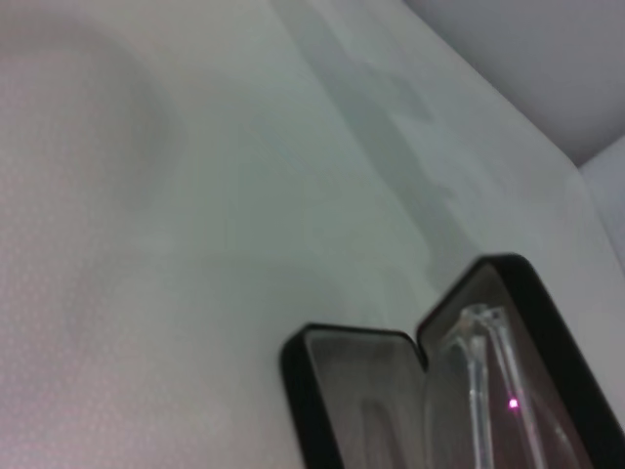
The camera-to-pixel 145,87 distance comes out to 26.3cm.
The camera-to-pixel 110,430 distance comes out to 16.7cm.
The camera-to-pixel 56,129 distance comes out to 21.5cm.
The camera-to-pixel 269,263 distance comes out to 25.2cm.
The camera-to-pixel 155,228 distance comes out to 22.1cm.
